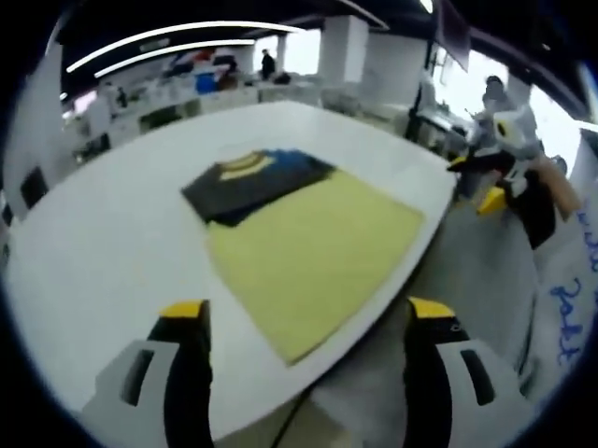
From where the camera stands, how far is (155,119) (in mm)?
2101

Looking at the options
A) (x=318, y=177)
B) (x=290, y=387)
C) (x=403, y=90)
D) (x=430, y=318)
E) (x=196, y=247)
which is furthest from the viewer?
(x=403, y=90)

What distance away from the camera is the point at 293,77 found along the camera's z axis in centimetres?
282.8

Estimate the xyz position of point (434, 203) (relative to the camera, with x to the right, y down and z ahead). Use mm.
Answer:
(323, -41, 424)

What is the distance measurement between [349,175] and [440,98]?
3828 mm

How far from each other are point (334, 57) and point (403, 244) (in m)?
4.720

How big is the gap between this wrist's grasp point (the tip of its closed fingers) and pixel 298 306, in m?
0.111

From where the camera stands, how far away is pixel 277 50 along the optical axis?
4476 mm

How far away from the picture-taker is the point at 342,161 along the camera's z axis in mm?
529

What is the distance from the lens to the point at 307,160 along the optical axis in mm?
493

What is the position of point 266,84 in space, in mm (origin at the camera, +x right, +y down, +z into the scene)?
(-576, -2007, 2428)

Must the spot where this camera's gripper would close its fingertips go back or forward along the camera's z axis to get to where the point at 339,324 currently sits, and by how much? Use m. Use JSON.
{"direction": "forward", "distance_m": 0.084}

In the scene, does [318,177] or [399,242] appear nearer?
[399,242]

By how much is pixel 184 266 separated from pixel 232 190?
0.183 m

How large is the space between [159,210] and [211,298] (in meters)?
0.236

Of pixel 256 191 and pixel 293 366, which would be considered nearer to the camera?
pixel 293 366

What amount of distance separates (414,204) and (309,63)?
18.785 ft

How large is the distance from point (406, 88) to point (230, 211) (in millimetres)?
5178

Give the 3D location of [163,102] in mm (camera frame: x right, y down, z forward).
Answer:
(-1592, -1310, 1500)

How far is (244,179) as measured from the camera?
0.412 meters

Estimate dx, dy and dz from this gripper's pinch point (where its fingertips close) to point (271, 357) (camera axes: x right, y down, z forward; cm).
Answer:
(-3.4, 9.8, 4.9)

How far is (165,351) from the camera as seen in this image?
54 mm

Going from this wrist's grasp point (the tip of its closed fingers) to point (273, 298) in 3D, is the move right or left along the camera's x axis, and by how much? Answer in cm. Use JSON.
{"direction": "left", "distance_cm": 3.7}

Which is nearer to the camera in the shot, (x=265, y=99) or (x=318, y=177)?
(x=318, y=177)

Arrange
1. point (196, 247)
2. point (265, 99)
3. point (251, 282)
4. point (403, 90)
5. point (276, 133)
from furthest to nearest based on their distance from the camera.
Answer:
point (403, 90), point (265, 99), point (276, 133), point (196, 247), point (251, 282)

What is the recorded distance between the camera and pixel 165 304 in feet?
0.640

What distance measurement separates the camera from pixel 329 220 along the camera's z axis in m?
0.340
